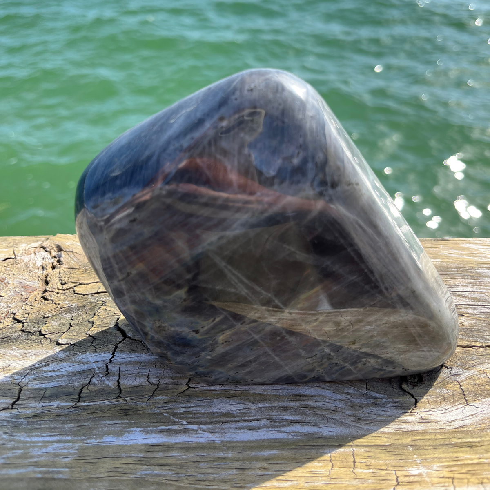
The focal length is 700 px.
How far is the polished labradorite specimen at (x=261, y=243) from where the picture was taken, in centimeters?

About 20.3 cm.

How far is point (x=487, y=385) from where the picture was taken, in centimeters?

About 24.4 cm.

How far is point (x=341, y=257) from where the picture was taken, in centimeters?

About 21.0 cm.

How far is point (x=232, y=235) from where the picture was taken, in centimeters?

About 20.2 cm.

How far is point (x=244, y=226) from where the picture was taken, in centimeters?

About 20.1 cm.

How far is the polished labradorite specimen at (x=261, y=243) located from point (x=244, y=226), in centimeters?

It's about 0.7 cm.

